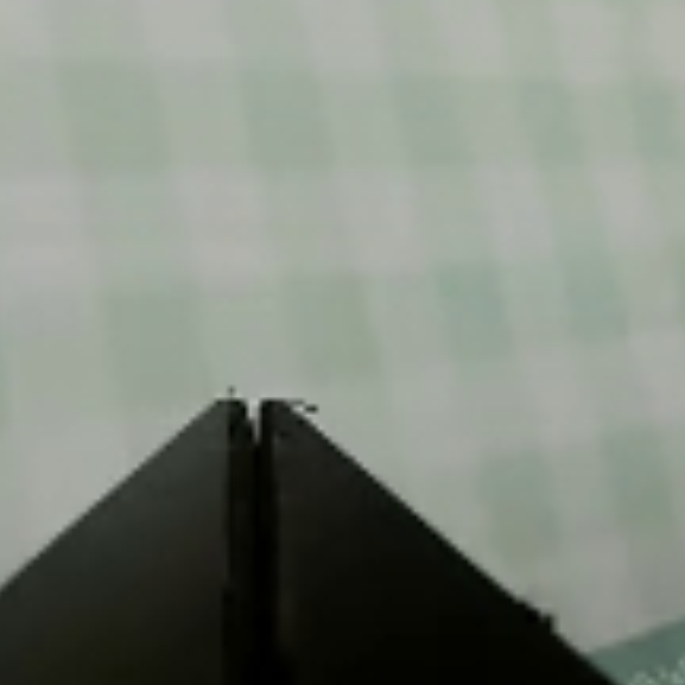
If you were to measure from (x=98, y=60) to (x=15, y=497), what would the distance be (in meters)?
0.152

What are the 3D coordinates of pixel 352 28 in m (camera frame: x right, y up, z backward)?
(0.004, 0.123, -0.592)

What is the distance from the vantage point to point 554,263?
2.105 ft

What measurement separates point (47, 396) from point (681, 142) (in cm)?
38.0

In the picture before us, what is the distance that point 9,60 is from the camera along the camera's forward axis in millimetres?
481

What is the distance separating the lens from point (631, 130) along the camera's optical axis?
70.2 cm

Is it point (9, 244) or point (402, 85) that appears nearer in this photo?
point (9, 244)

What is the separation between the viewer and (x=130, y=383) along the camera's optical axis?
48.5 centimetres

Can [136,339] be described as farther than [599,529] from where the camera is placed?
No

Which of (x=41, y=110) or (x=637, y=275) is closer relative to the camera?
(x=41, y=110)

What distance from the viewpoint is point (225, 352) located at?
1.686ft

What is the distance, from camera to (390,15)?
60.8cm

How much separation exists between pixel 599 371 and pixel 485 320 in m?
0.068

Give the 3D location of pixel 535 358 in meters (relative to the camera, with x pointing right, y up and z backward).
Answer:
(0.078, -0.006, -0.620)

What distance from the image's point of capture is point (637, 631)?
62.1 cm

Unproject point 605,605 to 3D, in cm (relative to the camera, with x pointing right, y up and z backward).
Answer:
(10.3, -10.3, -61.2)

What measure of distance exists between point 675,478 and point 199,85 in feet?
0.900

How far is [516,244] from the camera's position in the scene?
0.628 m

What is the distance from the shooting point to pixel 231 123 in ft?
1.767

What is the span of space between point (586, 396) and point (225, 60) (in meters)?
0.210

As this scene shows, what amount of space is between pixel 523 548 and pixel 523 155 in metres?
0.167
